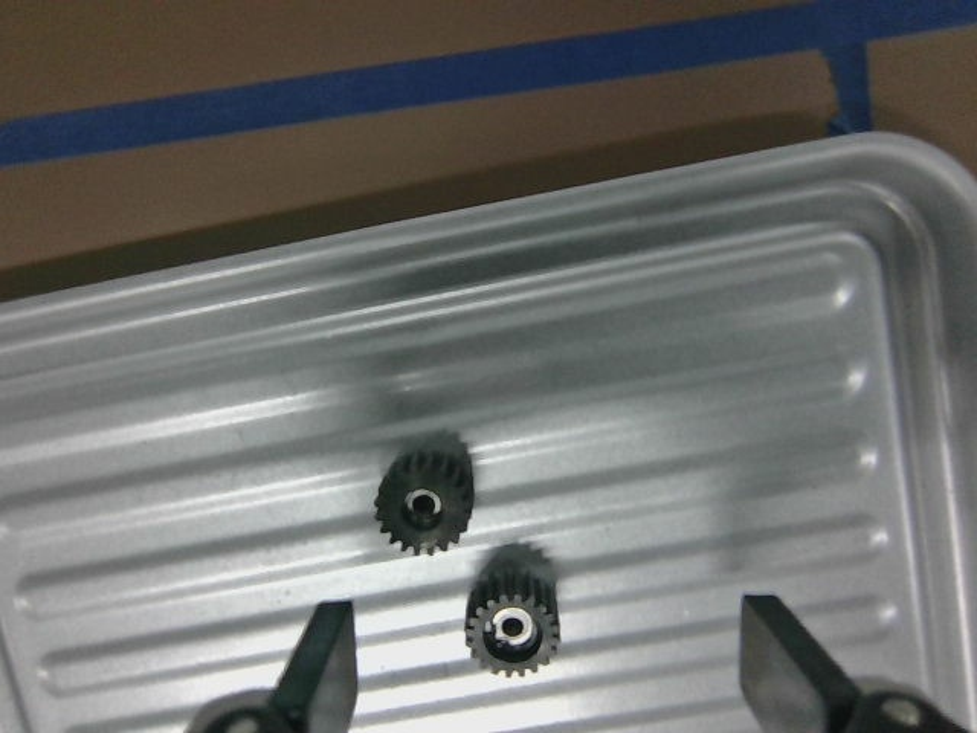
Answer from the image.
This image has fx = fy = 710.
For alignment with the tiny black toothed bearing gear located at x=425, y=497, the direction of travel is left.
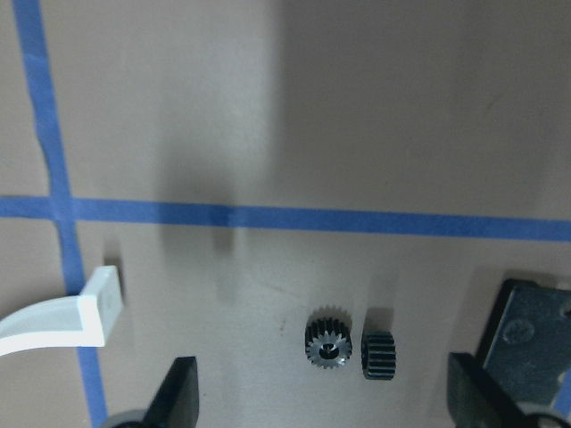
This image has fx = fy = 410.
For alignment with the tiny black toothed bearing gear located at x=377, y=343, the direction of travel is right.
